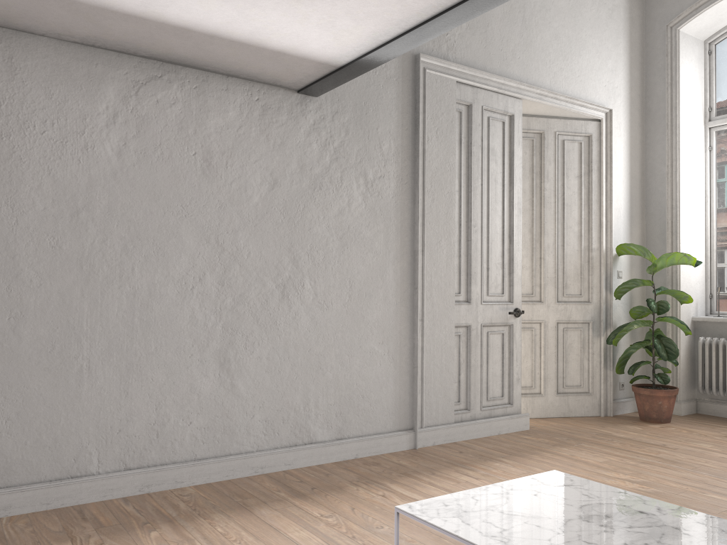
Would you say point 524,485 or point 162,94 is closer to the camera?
point 524,485

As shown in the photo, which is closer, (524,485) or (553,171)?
(524,485)

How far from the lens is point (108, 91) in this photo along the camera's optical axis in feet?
11.4

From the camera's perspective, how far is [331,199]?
428 centimetres

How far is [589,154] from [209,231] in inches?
153

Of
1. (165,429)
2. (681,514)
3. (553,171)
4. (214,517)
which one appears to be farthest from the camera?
(553,171)

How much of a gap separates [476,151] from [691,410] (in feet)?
11.1

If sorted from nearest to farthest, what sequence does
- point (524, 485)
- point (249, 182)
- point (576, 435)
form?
point (524, 485) → point (249, 182) → point (576, 435)

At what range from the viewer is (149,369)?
3.58 metres

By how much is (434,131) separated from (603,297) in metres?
2.45

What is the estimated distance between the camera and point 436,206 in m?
4.81

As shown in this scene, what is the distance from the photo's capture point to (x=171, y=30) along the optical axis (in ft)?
10.5

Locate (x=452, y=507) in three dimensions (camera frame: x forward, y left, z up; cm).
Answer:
(217, -31, -79)

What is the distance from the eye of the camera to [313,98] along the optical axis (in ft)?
13.8

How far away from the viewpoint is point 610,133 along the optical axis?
602cm

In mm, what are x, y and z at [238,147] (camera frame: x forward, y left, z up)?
(3905, 773, 807)

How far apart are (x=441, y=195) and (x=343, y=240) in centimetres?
97

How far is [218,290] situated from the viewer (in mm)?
3815

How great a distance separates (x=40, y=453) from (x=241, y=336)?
125 centimetres

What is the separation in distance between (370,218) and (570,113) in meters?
2.57

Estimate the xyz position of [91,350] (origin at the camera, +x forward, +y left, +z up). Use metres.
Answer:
(3.41, 1.47, -0.40)

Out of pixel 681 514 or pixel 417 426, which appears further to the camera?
pixel 417 426

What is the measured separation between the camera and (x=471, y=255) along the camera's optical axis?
16.5 feet
